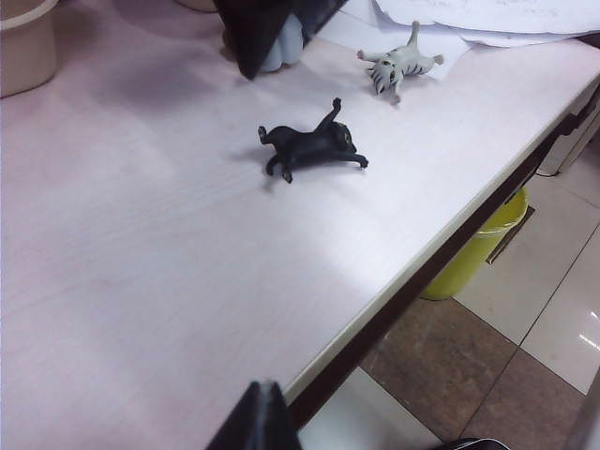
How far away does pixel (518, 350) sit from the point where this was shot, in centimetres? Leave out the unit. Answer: 92.7
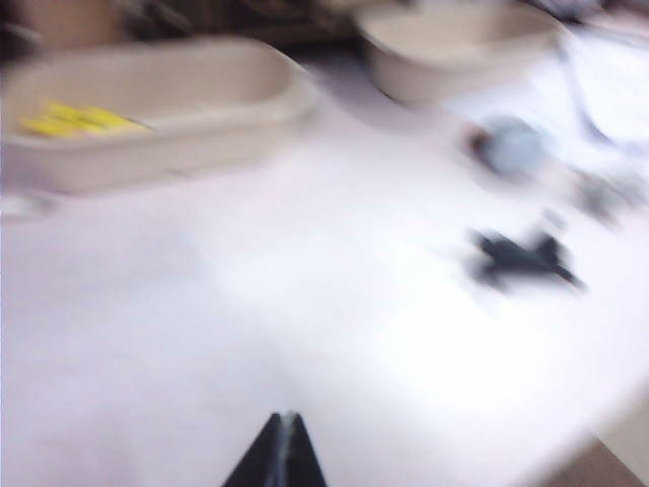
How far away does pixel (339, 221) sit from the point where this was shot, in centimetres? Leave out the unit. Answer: 27.6
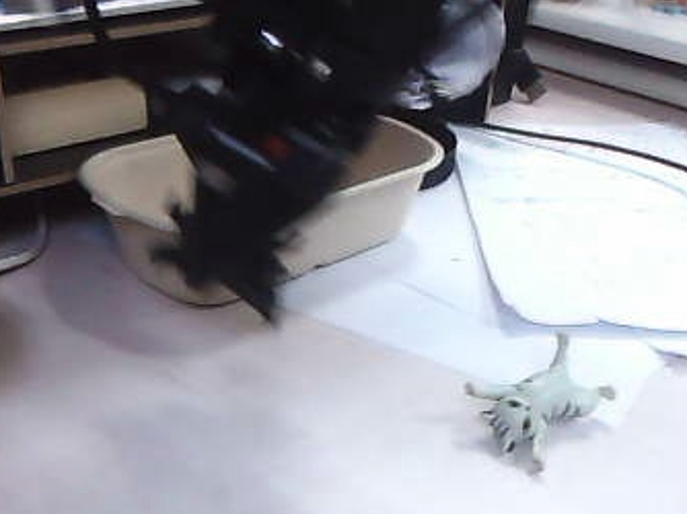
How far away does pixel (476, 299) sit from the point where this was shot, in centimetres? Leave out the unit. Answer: 45.4
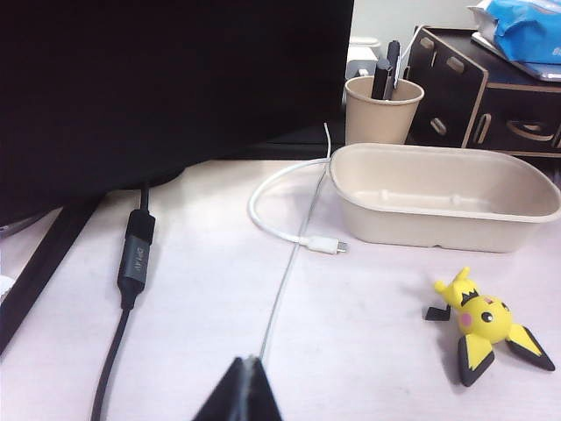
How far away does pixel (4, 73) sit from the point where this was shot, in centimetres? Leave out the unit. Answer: 21.9
